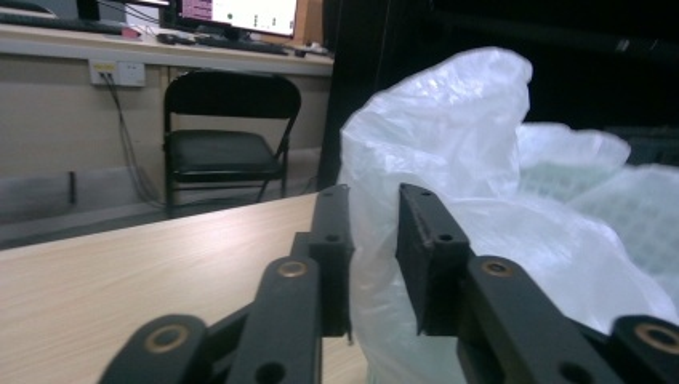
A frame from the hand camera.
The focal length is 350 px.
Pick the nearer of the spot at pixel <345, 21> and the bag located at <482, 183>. The bag located at <482, 183>
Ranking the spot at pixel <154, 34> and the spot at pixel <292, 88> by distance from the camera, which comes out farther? The spot at pixel <154, 34>
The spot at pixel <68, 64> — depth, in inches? 43.5 in
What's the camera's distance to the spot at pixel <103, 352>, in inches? 12.8 in
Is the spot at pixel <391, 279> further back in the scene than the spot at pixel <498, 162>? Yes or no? No
